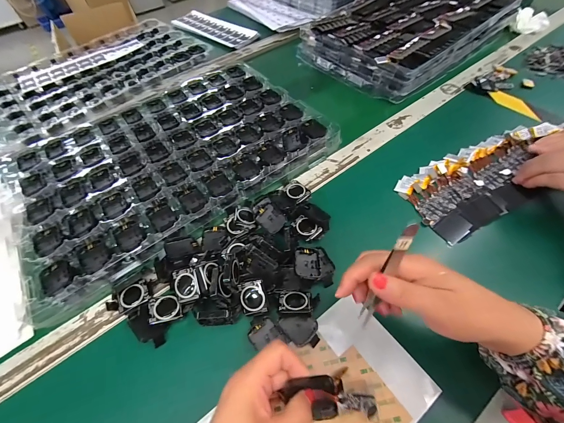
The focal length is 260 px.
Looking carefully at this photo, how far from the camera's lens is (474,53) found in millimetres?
617

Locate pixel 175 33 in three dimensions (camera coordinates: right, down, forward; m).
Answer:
(-0.303, -0.509, 0.735)

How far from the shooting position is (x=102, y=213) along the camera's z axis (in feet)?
1.21

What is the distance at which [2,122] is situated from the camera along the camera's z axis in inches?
21.06

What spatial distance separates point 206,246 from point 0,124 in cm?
55.7

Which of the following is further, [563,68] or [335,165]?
[563,68]

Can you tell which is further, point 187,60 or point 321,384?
point 187,60

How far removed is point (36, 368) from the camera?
286 mm

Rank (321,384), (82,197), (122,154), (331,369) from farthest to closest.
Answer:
(122,154) > (82,197) > (331,369) > (321,384)

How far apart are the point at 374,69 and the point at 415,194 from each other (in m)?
0.31

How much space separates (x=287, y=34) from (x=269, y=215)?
2.037 ft

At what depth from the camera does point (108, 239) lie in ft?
1.13

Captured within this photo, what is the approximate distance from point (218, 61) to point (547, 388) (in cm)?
78.0

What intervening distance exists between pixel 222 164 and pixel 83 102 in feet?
1.38

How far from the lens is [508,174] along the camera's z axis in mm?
383

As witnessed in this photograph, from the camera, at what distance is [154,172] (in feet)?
1.34

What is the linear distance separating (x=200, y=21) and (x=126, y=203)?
69.0 centimetres

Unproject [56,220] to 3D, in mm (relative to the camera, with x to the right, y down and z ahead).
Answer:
(-322, 13, 368)

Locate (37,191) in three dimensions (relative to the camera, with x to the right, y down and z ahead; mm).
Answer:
(-380, -32, 399)

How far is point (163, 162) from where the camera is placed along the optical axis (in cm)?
42.1

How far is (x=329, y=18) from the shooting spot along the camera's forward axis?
1.999 feet

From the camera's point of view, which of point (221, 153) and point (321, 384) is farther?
point (221, 153)

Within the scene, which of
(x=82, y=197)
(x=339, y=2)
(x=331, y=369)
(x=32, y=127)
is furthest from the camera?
(x=339, y=2)
